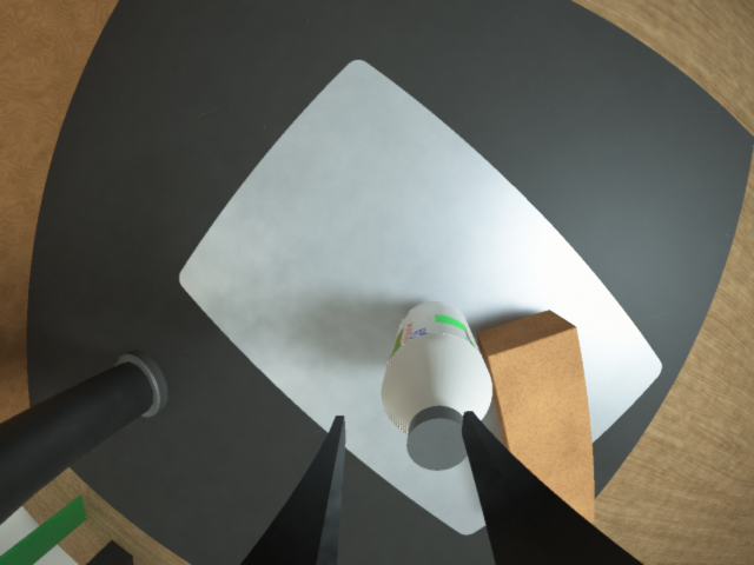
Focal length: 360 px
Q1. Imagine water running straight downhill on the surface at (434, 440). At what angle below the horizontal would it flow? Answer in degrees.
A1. approx. 0 degrees

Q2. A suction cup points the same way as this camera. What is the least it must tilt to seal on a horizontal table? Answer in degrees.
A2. approx. 11 degrees

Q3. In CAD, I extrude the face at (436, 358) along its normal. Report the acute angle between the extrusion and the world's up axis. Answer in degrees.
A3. approx. 61 degrees

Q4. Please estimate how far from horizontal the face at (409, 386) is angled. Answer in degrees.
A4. approx. 61 degrees

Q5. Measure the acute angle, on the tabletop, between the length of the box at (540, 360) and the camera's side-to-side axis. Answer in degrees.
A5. approx. 72 degrees

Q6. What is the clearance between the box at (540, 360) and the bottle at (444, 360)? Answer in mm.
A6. approx. 7 mm

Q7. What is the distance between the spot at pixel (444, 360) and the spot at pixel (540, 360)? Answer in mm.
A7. approx. 114 mm

